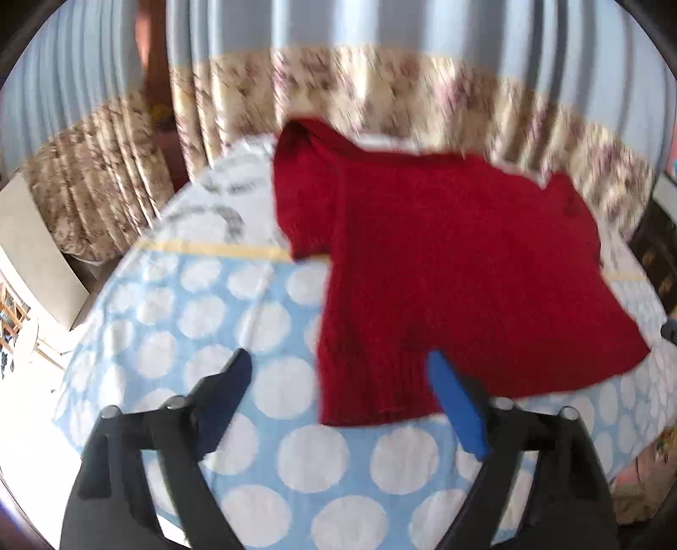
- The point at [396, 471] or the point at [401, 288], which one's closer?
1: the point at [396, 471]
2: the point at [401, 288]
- 1
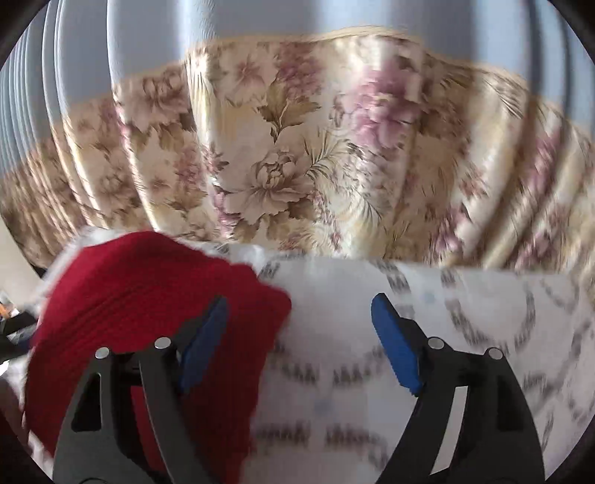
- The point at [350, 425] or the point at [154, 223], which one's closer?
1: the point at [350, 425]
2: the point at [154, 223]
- 1
